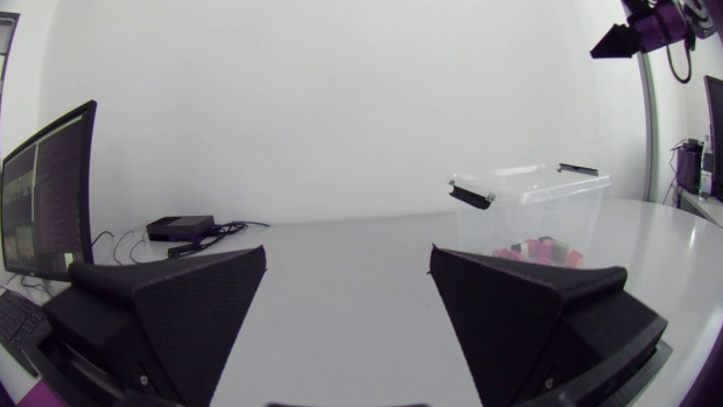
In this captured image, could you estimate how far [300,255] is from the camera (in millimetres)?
593

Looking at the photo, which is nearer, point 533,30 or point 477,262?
point 477,262

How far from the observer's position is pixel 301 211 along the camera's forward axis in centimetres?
81.2

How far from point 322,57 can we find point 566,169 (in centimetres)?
70.2

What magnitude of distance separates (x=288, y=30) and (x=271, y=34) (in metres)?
0.06

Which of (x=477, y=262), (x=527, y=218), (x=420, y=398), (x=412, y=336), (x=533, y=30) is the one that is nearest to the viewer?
(x=477, y=262)

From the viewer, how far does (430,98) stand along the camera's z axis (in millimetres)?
720

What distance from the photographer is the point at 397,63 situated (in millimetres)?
693

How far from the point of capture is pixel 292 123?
2.432ft

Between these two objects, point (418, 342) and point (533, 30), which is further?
point (533, 30)

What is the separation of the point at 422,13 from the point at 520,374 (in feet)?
2.88

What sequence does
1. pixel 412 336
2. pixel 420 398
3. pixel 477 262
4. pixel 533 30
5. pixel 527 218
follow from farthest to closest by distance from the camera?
pixel 533 30 → pixel 412 336 → pixel 527 218 → pixel 420 398 → pixel 477 262

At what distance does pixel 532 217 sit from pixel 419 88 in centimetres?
55.4

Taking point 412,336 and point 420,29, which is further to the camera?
point 420,29

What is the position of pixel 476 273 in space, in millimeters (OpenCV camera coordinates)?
(36, 22, 76)

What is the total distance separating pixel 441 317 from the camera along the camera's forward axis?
34.3 cm

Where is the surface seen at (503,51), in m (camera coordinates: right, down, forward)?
(0.474, -0.483, 0.671)

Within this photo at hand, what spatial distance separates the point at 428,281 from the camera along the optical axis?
443 mm

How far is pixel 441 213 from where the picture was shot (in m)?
0.80

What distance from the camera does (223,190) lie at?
0.80 meters

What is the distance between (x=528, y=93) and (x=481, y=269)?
908 mm

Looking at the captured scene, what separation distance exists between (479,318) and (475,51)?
85.2 centimetres

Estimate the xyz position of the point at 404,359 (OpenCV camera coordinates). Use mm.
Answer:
(53, 187, 274)
